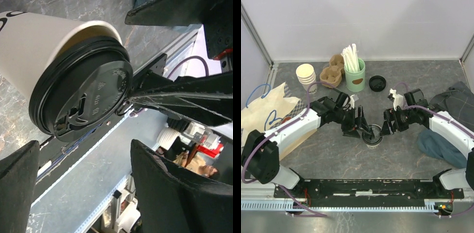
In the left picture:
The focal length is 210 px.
<question>Quick sanity check: is the cup at column 24, row 54 closer than 3 centimetres to the end effector tips?</question>
<answer>nope</answer>
